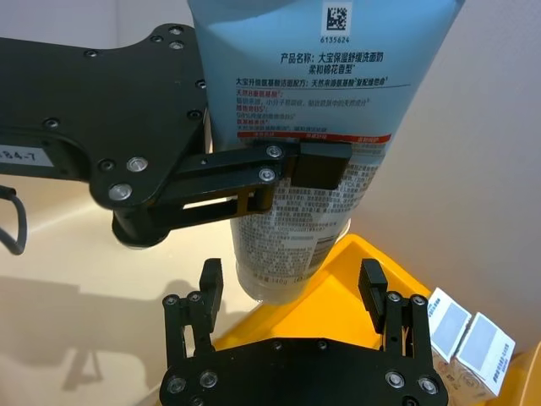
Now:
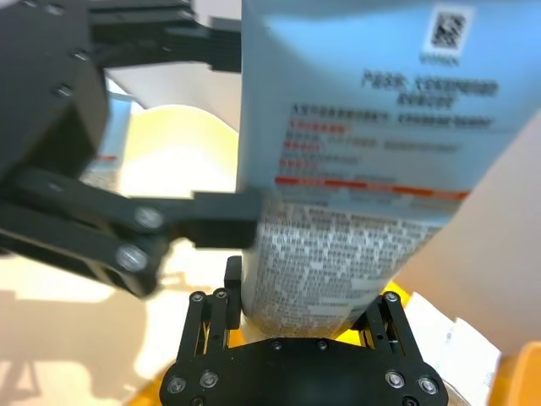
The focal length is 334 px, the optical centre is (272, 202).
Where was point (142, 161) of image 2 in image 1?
hidden
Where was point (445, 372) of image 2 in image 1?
[465, 358]
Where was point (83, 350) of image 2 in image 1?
[136, 342]
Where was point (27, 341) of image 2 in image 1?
[88, 333]
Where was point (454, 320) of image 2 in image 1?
[474, 314]
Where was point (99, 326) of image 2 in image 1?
[148, 320]
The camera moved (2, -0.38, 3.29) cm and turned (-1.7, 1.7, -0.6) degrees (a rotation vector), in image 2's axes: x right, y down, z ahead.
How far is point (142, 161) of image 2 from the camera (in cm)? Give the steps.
In image 1: hidden, so can't triangulate
Depth ≈ 42.6 cm
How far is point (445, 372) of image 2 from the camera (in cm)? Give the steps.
In image 1: (465, 358)
Lens distortion: small
Corrected for the turn = (465, 358) rotated by (1.7, -1.7, 0.6) degrees = (448, 346)
Shift in y = 346 - 372 = -26 px
Pixels from centre = 346 - 202 = 144 px
Depth = (focal length × move down - pixels from centre × move ahead) / shift = (334 × (-0.38) - 144 × 3.29) / (-26) = (-126.92 - 473.76) / (-26) = -600.68 / (-26) = 23.1 cm
